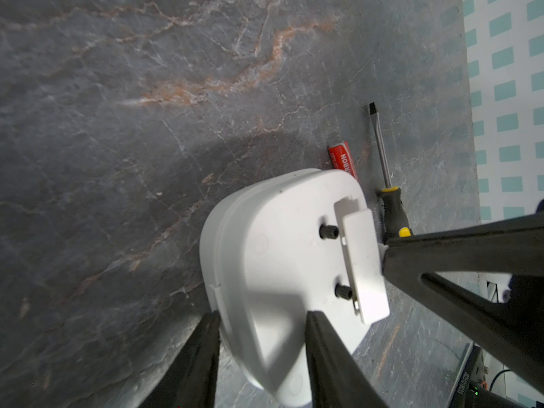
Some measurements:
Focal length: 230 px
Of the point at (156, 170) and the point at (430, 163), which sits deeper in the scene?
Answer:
The point at (430, 163)
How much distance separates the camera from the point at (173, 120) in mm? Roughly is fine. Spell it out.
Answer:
One hundred one millimetres
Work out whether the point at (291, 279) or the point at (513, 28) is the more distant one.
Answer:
The point at (513, 28)
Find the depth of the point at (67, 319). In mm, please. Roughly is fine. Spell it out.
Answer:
Seventy-seven millimetres
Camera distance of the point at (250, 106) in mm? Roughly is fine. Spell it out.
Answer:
One hundred twenty-nine millimetres
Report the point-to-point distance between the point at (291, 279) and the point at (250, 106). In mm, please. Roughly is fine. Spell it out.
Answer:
Ninety millimetres
